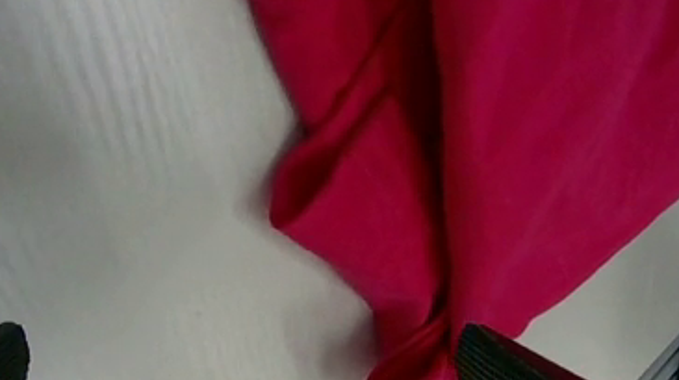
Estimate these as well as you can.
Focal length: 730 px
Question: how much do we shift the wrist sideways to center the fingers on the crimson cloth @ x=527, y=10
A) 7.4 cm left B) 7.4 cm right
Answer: B)

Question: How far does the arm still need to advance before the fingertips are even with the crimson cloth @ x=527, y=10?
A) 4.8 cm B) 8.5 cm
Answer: B)

